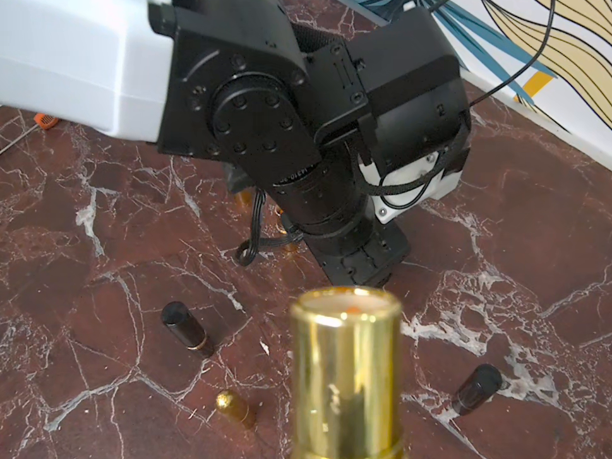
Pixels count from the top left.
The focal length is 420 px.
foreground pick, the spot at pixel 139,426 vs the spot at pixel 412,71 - the spot at pixel 412,71
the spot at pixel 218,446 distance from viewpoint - 13.9 in
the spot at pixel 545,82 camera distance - 20.3 in
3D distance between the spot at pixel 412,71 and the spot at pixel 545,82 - 15.6 in
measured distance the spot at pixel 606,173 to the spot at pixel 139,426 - 21.3 in
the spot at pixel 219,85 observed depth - 7.1 in
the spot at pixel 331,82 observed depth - 9.0 in
